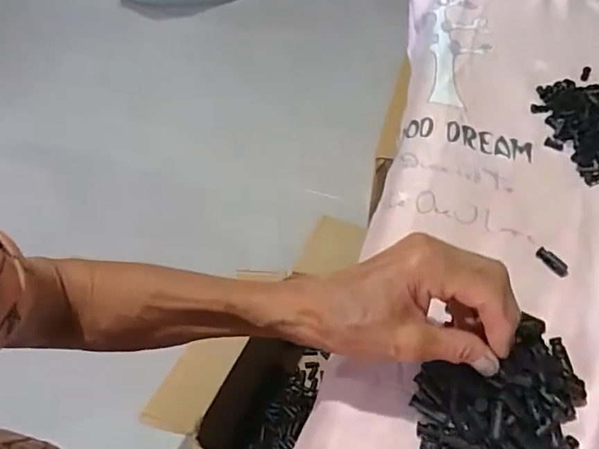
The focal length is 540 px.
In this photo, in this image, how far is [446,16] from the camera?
0.65 metres

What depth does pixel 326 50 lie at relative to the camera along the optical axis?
166.8 centimetres

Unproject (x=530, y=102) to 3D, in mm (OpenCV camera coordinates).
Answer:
(231, -122, 537)

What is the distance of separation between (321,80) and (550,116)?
1255mm

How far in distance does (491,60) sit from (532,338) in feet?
1.16

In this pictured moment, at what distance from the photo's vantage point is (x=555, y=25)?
62.3cm

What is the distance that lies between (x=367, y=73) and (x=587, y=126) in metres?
1.18

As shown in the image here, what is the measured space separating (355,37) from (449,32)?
1076 mm

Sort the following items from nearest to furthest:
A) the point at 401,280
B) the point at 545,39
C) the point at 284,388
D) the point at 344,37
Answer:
the point at 401,280, the point at 545,39, the point at 284,388, the point at 344,37

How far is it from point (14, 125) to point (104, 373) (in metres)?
1.05

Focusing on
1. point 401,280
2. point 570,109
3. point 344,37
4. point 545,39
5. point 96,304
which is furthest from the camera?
point 344,37

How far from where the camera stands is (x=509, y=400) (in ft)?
1.10

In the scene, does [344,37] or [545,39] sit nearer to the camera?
[545,39]

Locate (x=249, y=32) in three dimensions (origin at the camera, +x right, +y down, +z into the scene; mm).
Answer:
(-160, -620, 1735)

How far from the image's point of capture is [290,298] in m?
0.33

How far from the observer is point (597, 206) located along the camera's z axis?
0.45 metres

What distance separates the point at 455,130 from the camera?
0.51m

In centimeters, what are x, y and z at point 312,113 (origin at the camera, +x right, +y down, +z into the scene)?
(4.1, -35.8, 172.7)

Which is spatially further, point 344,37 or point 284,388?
point 344,37

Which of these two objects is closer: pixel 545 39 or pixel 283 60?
pixel 545 39

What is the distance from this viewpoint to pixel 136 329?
39.6 centimetres

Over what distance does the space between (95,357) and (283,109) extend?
1.05 m

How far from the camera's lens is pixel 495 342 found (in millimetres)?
313
